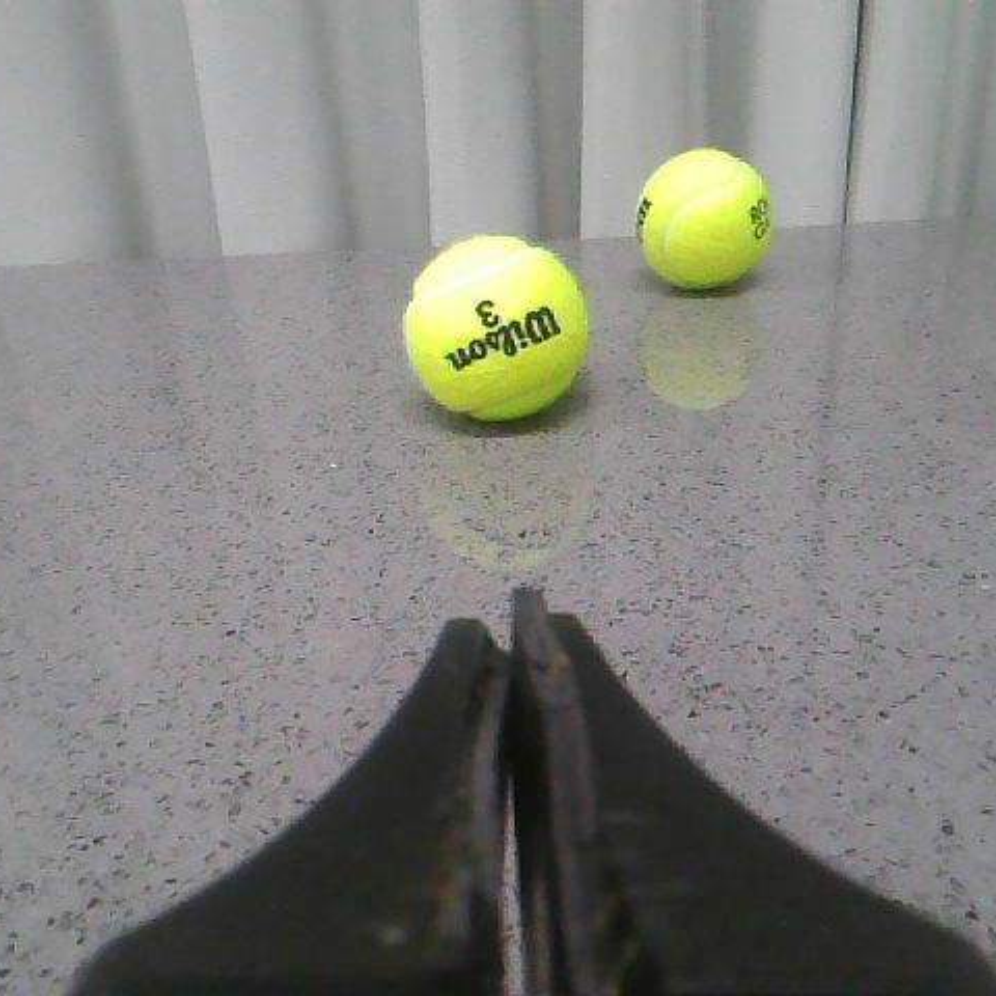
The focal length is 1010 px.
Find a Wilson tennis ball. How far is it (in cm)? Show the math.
Position in the image: (496, 310)
Endpoints: (496, 235), (496, 420)
Apparent size = 420 − 235 = 185 px
Real size ≈ 6.9 cm
Distance from the camera = focal length × real size / apparent size = 1010 × 6.9 / 185 = 37.7 cm
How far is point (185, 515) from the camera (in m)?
0.348
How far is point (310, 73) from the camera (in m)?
0.628
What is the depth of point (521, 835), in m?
0.114
